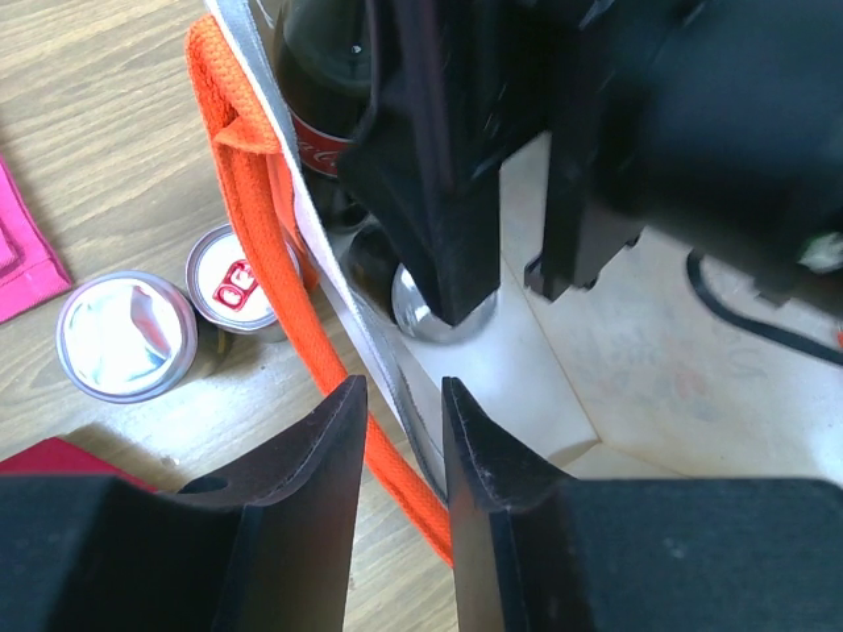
Determine whether the gripper is lined up with the orange strap at x=241, y=134 to a tolerance of 0.04 m. Write 1 for yes and 0 for no.
0
For alignment with the silver-topped can at x=133, y=341, is a rightward move of the end effector required? Write 1 for yes and 0 for no.
0
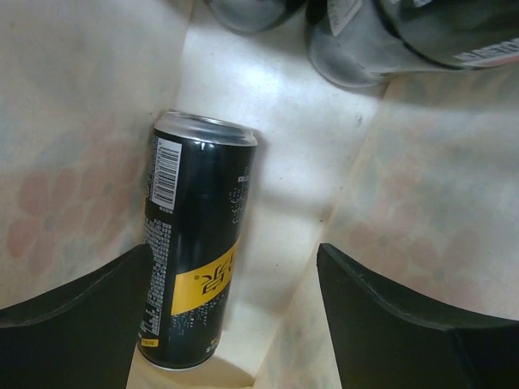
Determine whether the gripper is lined up with the black can at x=203, y=154 to a tolerance of 0.0099 m. Write 1 for yes and 0 for no.
0
For alignment with the cola bottle at x=363, y=42, is a rightward move of the end effector required? Write 1 for yes and 0 for no.
1
